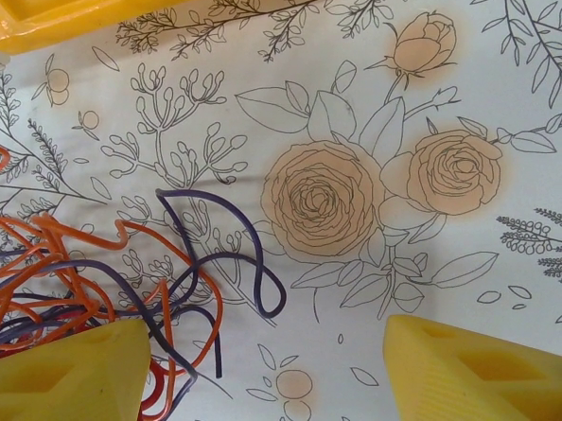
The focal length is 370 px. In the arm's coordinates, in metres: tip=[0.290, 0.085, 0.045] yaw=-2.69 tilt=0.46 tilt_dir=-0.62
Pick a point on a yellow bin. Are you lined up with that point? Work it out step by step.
Yellow bin: at (20, 8)
Going straight down, the gripper lands at: (287, 293)
Offset right in the image: about -0.065 m
Offset up in the image: about 0.087 m
Image right, in the arm's axes = (cos(yaw), sin(yaw)) = (cos(-2.69), sin(-2.69)) = (-0.900, -0.436)
Image up, in the arm's axes = (-sin(yaw), cos(yaw)) = (0.436, -0.900)
Move = offset right * image right + offset up * image up = -0.065 * (-0.900, -0.436) + 0.087 * (0.436, -0.900) = (0.096, -0.050) m
New position = tip + move = (0.290, 0.085) + (0.096, -0.050) = (0.386, 0.035) m
Length of the move = sqrt(0.096^2 + (-0.050)^2) = 0.108 m
Lined up (within 0.02 m)? 0.108 >= 0.02, so no
